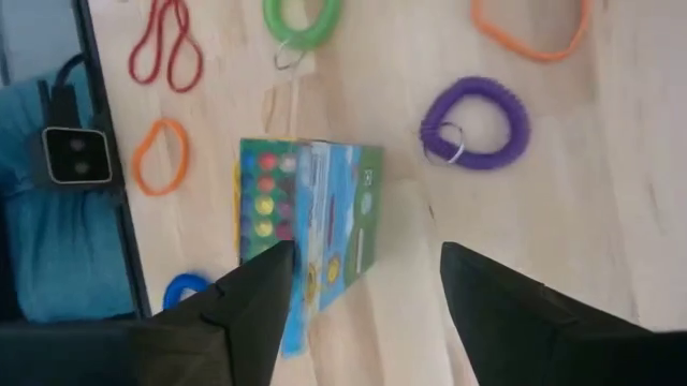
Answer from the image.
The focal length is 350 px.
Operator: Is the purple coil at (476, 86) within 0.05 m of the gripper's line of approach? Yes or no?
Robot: no
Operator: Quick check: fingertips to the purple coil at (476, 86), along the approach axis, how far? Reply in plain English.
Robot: The forward distance from the fingertips along the gripper's pointing direction to the purple coil at (476, 86) is 3.6 in.
